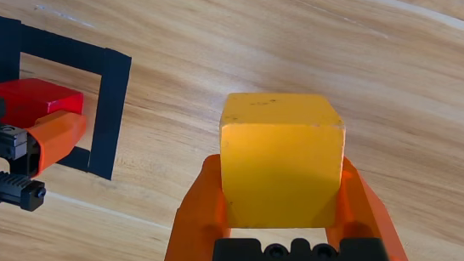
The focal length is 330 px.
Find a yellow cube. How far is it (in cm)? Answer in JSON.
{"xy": [282, 139], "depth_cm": 11.3}
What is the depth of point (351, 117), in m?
0.243
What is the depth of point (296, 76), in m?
0.237
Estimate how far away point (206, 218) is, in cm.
10.5
